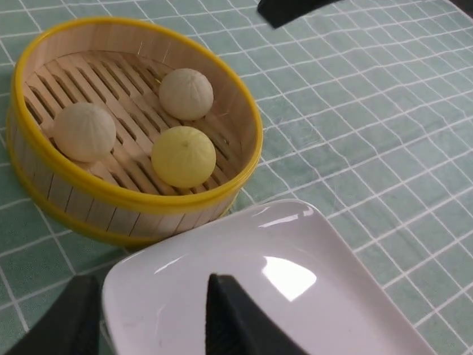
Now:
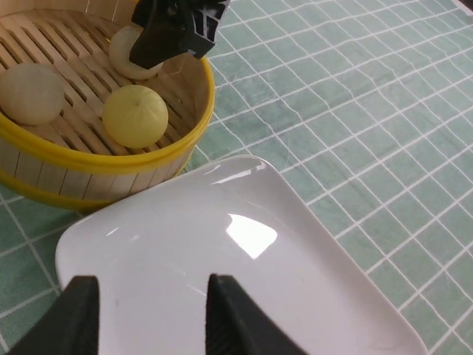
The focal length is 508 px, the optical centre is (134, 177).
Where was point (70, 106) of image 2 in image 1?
[120, 145]
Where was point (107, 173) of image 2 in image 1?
[154, 212]
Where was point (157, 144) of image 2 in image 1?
[204, 185]
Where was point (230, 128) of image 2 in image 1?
[275, 171]
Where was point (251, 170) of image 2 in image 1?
[298, 215]
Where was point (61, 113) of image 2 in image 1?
[112, 151]
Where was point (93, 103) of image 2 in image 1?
[142, 142]
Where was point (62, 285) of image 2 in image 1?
[108, 322]
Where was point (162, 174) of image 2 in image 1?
[208, 215]
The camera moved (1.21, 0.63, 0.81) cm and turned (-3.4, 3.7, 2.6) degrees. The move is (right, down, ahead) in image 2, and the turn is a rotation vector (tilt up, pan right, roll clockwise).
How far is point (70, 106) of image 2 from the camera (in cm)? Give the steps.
Match in image 1: (120, 145)
Lens distortion: small
With the camera's turn undone = (120, 145) rotated by (3.4, -3.7, -2.6) degrees = (85, 116)
Shift in x = 85 - 70 = 15 px
Pixels from centre = 85 - 134 = -49 px
Depth = (focal length * move right - pixels from centre * move ahead) / shift = (508 * 1.21 - (-49) * 0.81) / 15 = (614.68 - (-39.69)) / 15 = 654.37 / 15 = 43.6 cm
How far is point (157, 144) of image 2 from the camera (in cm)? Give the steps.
Match in image 1: (204, 185)
Lens distortion: small
With the camera's turn undone = (204, 185) rotated by (3.4, -3.7, -2.6) degrees = (170, 152)
Shift in x = 170 - 157 = 13 px
Pixels from centre = 170 - 134 = 36 px
Depth = (focal length * move right - pixels from centre * move ahead) / shift = (508 * 1.21 - 36 * 0.81) / 13 = (614.68 - 29.16) / 13 = 585.52 / 13 = 45.0 cm
